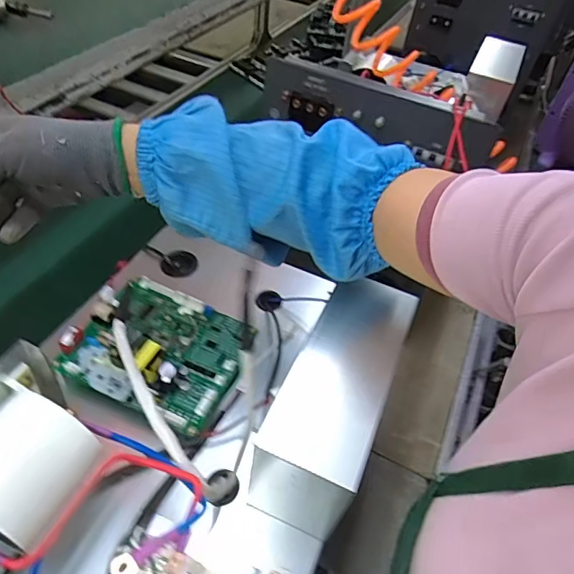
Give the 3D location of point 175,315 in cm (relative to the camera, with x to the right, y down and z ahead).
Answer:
(-11.3, 2.9, 48.2)

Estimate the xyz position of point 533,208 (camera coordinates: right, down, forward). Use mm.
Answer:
(125, -40, 247)

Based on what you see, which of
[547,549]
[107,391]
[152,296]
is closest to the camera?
[547,549]

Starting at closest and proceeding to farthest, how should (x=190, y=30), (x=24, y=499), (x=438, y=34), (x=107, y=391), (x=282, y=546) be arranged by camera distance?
(x=24, y=499) < (x=282, y=546) < (x=107, y=391) < (x=190, y=30) < (x=438, y=34)

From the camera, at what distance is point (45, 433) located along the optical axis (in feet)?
0.980

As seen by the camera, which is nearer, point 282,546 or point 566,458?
point 566,458

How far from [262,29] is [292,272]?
1297 millimetres

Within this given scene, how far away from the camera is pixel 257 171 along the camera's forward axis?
1.193ft

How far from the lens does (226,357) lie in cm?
45.2

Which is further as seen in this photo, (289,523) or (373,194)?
(289,523)

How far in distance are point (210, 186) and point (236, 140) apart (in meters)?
0.040

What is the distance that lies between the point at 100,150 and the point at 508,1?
41.84 inches

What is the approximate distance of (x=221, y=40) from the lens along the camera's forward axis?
1538 mm

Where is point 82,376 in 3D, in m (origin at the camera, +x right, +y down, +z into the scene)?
(-0.184, 0.080, 0.426)

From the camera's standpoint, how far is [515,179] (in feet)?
0.943

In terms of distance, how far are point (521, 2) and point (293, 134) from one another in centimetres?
97.1

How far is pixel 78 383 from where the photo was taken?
42.8 cm

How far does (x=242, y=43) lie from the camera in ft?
5.177

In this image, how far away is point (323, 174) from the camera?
0.356 metres

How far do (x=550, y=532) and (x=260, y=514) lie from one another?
0.233 m

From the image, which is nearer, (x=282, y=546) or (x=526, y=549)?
(x=526, y=549)

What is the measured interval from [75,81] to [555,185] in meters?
0.622

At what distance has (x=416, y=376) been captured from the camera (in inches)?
32.72
